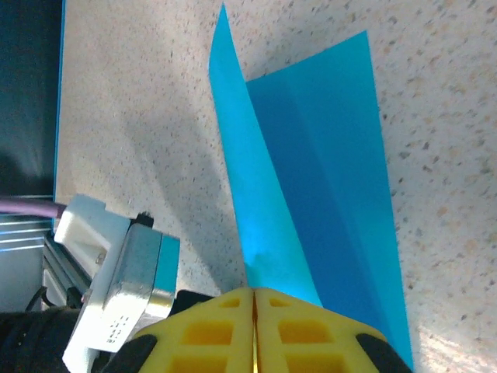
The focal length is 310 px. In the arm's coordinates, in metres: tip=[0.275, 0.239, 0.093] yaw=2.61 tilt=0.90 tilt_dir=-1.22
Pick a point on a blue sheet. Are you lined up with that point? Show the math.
Blue sheet: pixel (299, 126)
Going straight down, the gripper lands at: (371, 263)
Gap right in the image: about -0.040 m
Gap up in the image: about 0.078 m
Image right, in the arm's axes = (cos(yaw), sin(yaw)) = (cos(2.61), sin(2.61)) = (-0.862, 0.507)
Image up, in the arm's axes = (-sin(yaw), cos(yaw)) = (-0.507, -0.862)
Move = gap right * image right + gap up * image up = -0.040 * (-0.862, 0.507) + 0.078 * (-0.507, -0.862) = (-0.005, -0.088) m
Goal = tip + move = (0.275, 0.239) + (-0.005, -0.088) = (0.270, 0.151) m
Distance to move = sqrt((-0.005)^2 + (-0.088)^2) = 0.088 m
Lined up (within 0.02 m)? 0.088 >= 0.02, so no
